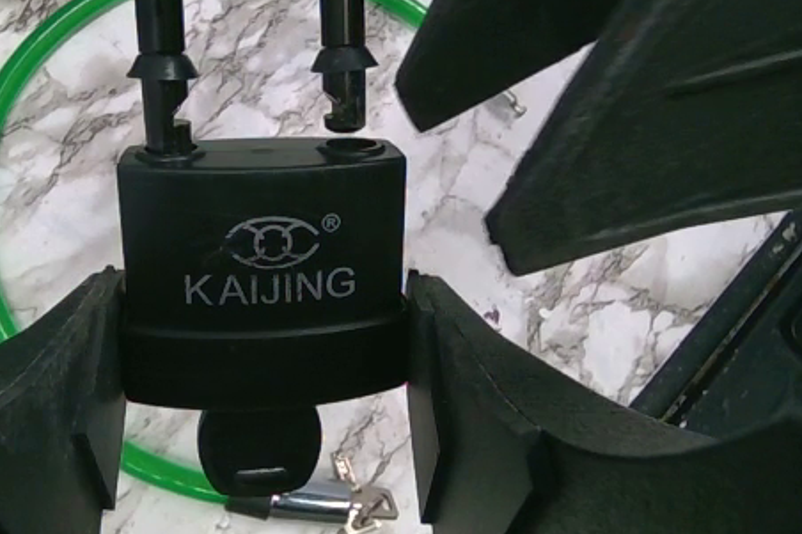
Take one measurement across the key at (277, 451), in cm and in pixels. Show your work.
Physical size ≈ 2.3 cm
Opposite edges: (199, 454), (320, 450)
Size in pixels = √((320 - 199)² + (454 - 450)²) = 121 px
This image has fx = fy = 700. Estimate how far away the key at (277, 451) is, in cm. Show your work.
Depth = focal length × physical size / size in pixels = 700 × 2.3 / 121 = 13.3 cm
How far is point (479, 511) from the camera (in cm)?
8.2
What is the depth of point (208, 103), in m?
0.38
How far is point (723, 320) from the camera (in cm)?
42.9
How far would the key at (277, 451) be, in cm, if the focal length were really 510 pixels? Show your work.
Depth = focal length × physical size / size in pixels = 510 × 2.3 / 121 = 9.7 cm
